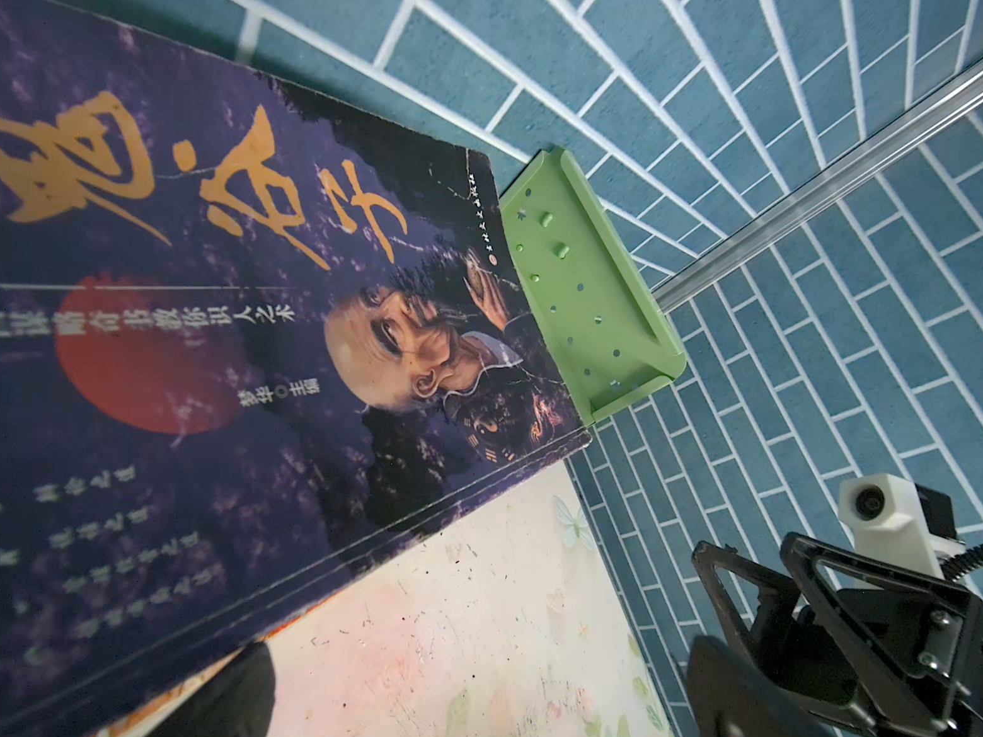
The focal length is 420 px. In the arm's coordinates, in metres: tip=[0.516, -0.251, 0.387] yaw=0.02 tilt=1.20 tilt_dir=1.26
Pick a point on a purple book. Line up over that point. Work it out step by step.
Purple book: pixel (153, 339)
Spot straight below the gripper: (414, 657)
Offset right in the image ≈ -0.081 m
Offset up in the image ≈ 0.056 m
Image right, in the arm's axes = (cos(yaw), sin(yaw)) = (cos(0.02), sin(0.02)) = (1.000, 0.020)
Image up, in the arm's axes = (-sin(yaw), cos(yaw)) = (-0.020, 1.000)
Move = offset right × image right + offset up × image up = -0.081 × (1.000, 0.020) + 0.056 × (-0.020, 1.000) = (-0.082, 0.054) m
Target = tip + move = (0.516, -0.251) + (-0.082, 0.054) = (0.434, -0.197) m
Distance to move = √((-0.082)² + 0.054²) = 0.098 m
Lined up before the move (within 0.02 m)? 0.098 ≥ 0.02, so no
